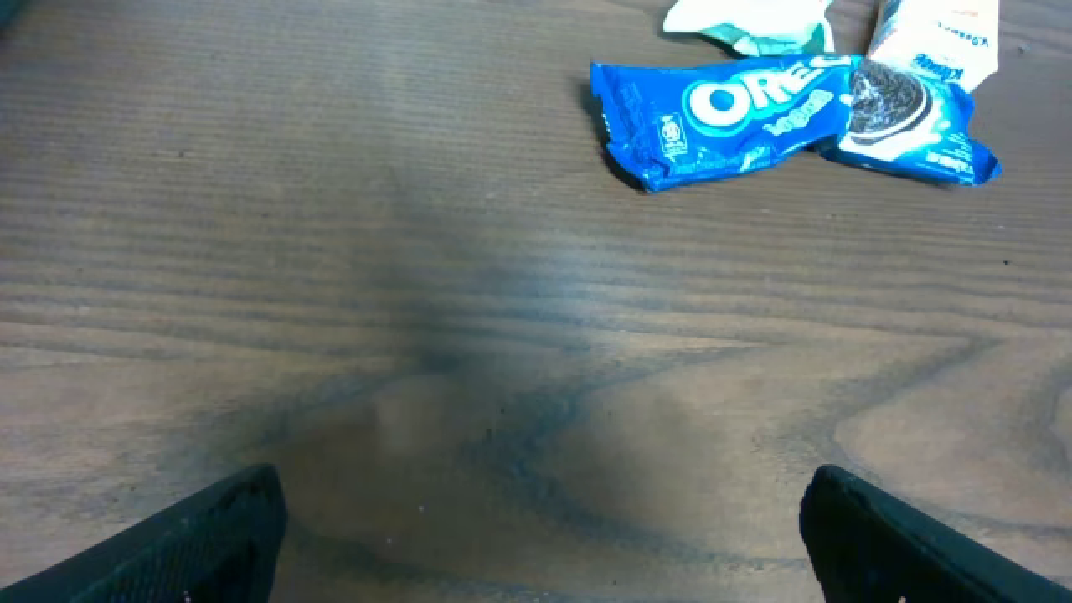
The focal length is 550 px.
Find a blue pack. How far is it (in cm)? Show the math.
Pixel: (709, 123)
Endpoints: (607, 128), (850, 117)
Span in the image = √((850 − 607)² + (128 − 117)²) = 243 px
Physical span ≈ 10.4 cm
Distance from the camera = focal length × physical span / span in the image = 550 × 10.4 / 243 = 23.5 cm
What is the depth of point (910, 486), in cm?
19.2
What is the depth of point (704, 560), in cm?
17.0
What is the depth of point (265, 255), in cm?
18.6
